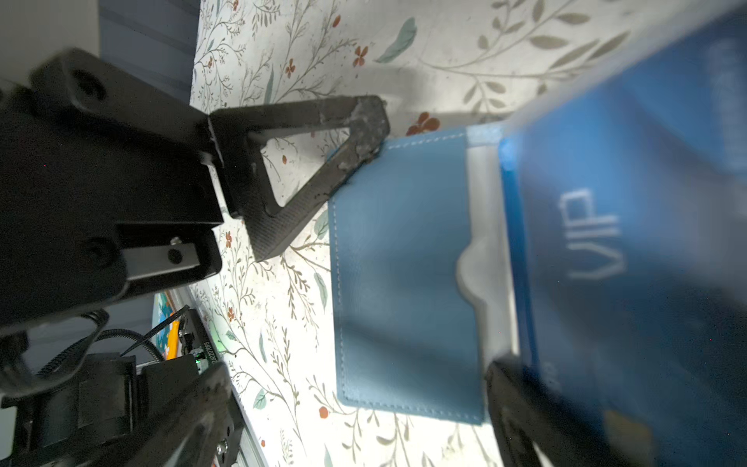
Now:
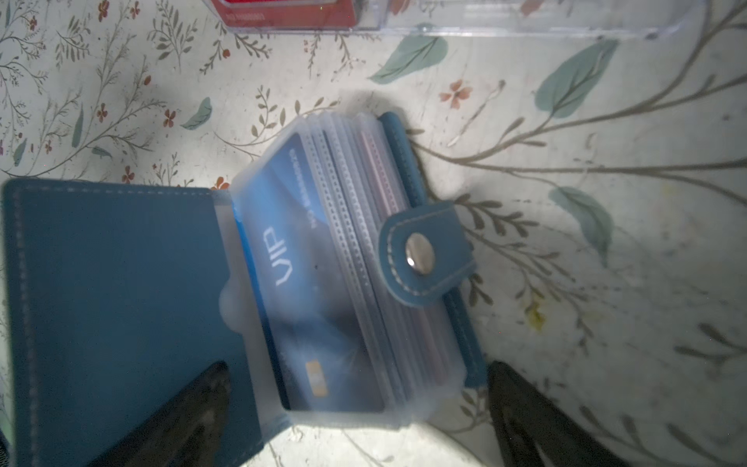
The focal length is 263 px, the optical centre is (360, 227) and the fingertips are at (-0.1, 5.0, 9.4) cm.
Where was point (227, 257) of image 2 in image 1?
[472, 212]
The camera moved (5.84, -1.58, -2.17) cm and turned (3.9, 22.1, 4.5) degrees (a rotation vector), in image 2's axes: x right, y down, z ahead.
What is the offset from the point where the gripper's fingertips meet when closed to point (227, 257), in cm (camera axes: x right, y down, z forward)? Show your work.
Same point in image 1: (472, 212)
Lens distortion: small
Corrected for the turn = (472, 212) rotated by (-3.9, -22.1, -4.5) degrees = (364, 226)
Shift in x = 364 − 227 = 137 px
Pixels from centre = 364 − 360 = 4 px
Depth = (focal length × move right − pixels from centre × move ahead) / shift = (263 × 5.84 − 4 × (-2.17)) / 137 = (1535.92 − (-8.68)) / 137 = 1544.6 / 137 = 11.3 cm
Right of the camera = (x − centre x) × depth / focal length = (227 − 360) × 11.3 / 263 = -5.7 cm
Down from the camera = (y − centre y) × depth / focal length = (257 − 227) × 11.3 / 263 = 1.3 cm
Offset = (right, down, depth) − fingertips = (-5.7, 1.3, 11.3) − (-0.1, 5.0, 9.4) = (-5.6, -3.7, 1.9) cm
Between the fingers? no
